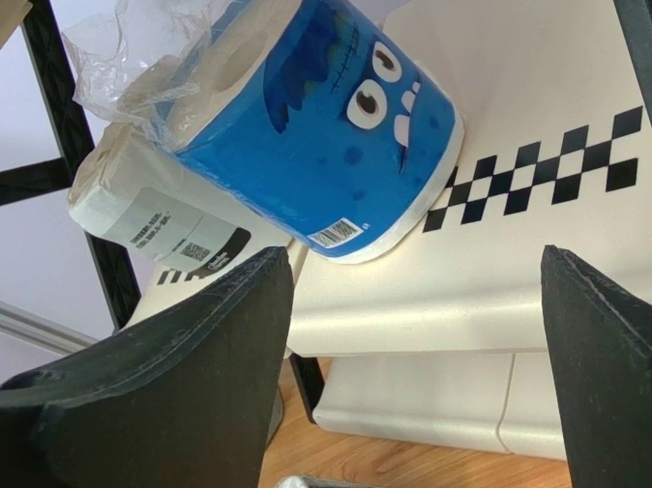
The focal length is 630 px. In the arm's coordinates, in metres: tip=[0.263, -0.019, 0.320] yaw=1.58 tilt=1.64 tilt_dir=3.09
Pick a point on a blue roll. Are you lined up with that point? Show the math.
Blue roll: at (313, 131)
Going straight down, the gripper lands: right of the picture
Offset right in the picture ≈ -0.065 m
Offset up in the picture ≈ 0.107 m
Picture right, in the arm's axes = (cos(yaw), sin(yaw)) = (cos(1.58), sin(1.58)) = (-0.009, 1.000)
Picture up, in the arm's axes = (-sin(yaw), cos(yaw)) = (-1.000, -0.009)
Move = offset right · picture right + offset up · picture up = -0.065 · (-0.009, 1.000) + 0.107 · (-1.000, -0.009) = (-0.106, -0.066) m
New position = tip + move = (0.263, -0.019) + (-0.106, -0.066) = (0.157, -0.085) m
Distance to move = √((-0.106)² + (-0.066)²) = 0.125 m
Lined up (within 0.02 m)? 0.125 ≥ 0.02, so no
